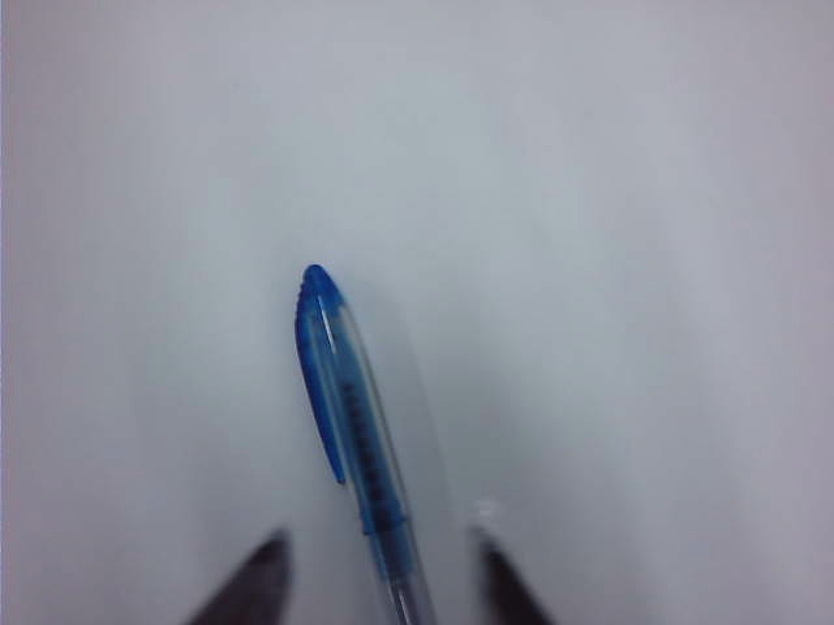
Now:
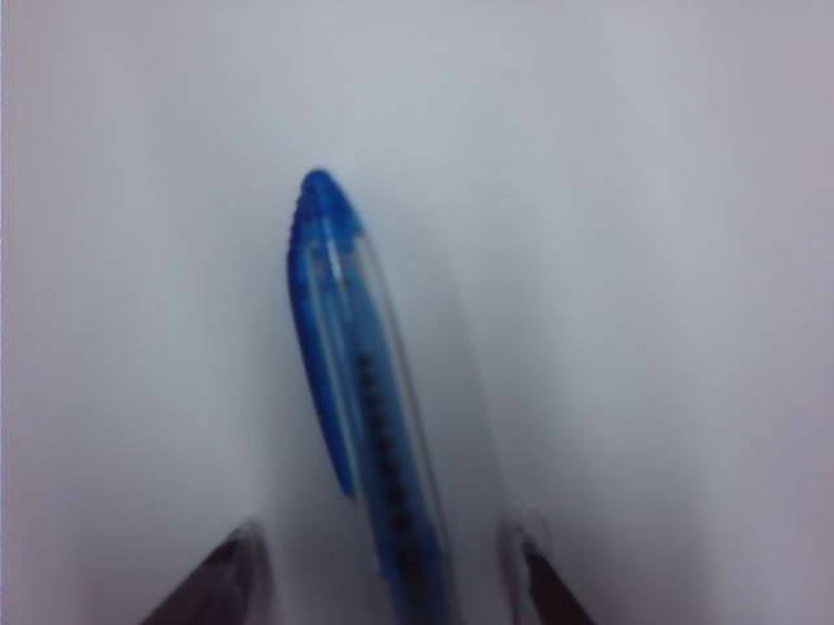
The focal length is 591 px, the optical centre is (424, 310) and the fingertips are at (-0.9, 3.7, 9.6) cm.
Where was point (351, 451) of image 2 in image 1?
[341, 449]
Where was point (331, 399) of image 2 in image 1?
[327, 415]
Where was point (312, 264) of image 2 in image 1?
[312, 327]
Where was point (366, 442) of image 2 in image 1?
[351, 442]
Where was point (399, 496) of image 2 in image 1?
[373, 476]
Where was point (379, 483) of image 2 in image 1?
[360, 468]
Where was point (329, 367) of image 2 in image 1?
[324, 394]
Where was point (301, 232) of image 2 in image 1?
[304, 305]
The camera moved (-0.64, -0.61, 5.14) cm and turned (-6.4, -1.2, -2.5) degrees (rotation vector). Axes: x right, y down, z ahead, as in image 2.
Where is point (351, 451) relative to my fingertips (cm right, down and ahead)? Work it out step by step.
Match in image 1: (341, 449)
Lens distortion: small
Without the rotation = (341, 449) rotated by (6.4, 1.2, 2.5) degrees = (351, 377)
Shift in y = 377 - 451 = -74 px
Pixels from centre = 377 - 310 = 67 px
Depth = (focal length * move down - pixels from centre * move ahead) / shift = (591 * (-0.61) - 67 * 5.14) / (-74) = (-360.51 - 344.38) / (-74) = -704.89 / (-74) = 9.5 cm
Right of the camera = (x - centre x) * depth / focal length = (351 - 424) * 9.5 / 591 = -1.2 cm
Down from the camera = (y - centre y) * depth / focal length = (451 - 310) * 9.5 / 591 = 2.3 cm
From the fingertips = (right, down, depth) - fingertips = (-1.2, 2.3, 9.5) - (-0.9, 3.7, 9.6) = (-0.3, -1.4, -0.1) cm
Between the fingers? maybe
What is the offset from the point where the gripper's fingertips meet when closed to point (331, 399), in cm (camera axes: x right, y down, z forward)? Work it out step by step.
Match in image 1: (327, 415)
Lens distortion: small
Without the rotation = (327, 415) rotated by (6.4, 1.2, 2.5) degrees = (338, 344)
Shift in y = 344 - 399 = -55 px
Pixels from centre = 344 - 310 = 34 px
Depth = (focal length * move down - pixels from centre * move ahead) / shift = (591 * (-0.61) - 34 * 5.14) / (-55) = (-360.51 - 174.76) / (-55) = -535.27 / (-55) = 9.7 cm
Right of the camera = (x - centre x) * depth / focal length = (331 - 424) * 9.7 / 591 = -1.5 cm
Down from the camera = (y - centre y) * depth / focal length = (399 - 310) * 9.7 / 591 = 1.5 cm
From the fingertips = (right, down, depth) - fingertips = (-1.5, 1.5, 9.7) - (-0.9, 3.7, 9.6) = (-0.6, -2.2, 0.1) cm
Between the fingers? no
